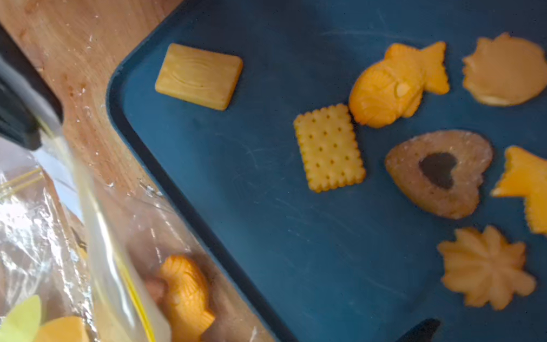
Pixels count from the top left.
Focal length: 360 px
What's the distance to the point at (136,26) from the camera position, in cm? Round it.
I'd say 28 cm.
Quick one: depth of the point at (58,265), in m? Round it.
It's 0.23 m away.
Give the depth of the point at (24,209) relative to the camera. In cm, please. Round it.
It's about 24 cm away.
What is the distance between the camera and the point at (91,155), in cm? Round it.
26 cm.
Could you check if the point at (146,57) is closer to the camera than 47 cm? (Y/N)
Y.
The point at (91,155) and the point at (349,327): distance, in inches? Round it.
About 8 in, straight-line.
